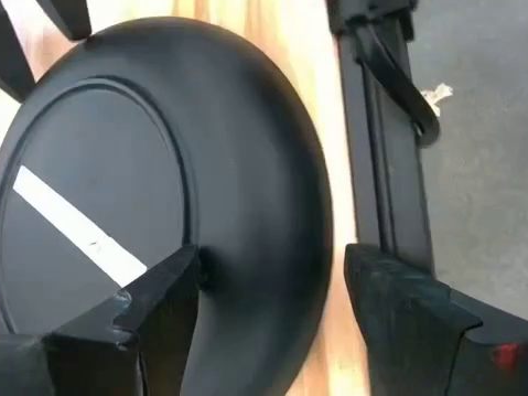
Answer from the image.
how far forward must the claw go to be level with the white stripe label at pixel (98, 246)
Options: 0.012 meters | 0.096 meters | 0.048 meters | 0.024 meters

0.024 meters

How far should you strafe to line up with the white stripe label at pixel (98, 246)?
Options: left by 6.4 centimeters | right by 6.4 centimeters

left by 6.4 centimeters

